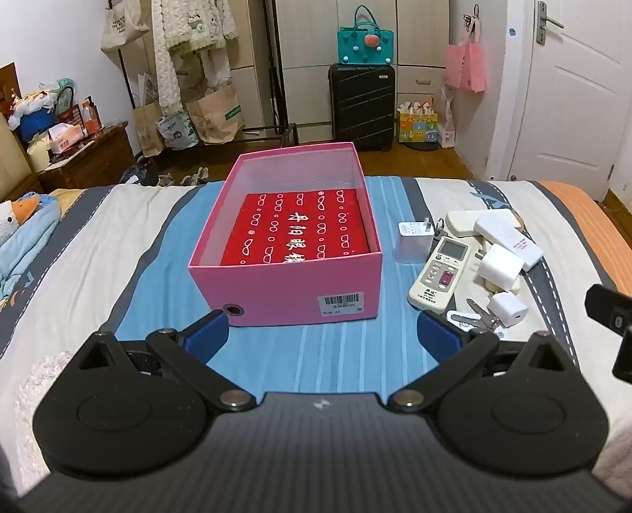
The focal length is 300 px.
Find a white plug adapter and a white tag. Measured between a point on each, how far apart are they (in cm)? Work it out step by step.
White plug adapter: pixel (413, 240), depth: about 38.0 cm
White tag: pixel (479, 315), depth: about 31.9 cm
Offset in the image plane: about 11.8 cm
Depth offset = 38.0 - 31.9 = 6.1 cm
Straight-line distance = sqrt(offset in the image plane^2 + depth offset^2) = sqrt(11.8^2 + 6.1^2) = 13.3 cm
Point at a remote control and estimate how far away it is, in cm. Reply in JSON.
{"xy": [439, 272], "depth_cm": 36.5}
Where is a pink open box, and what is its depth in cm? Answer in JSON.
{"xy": [284, 292], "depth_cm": 30.3}
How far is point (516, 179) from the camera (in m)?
1.279
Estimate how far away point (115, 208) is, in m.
0.614
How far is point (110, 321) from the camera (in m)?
0.358
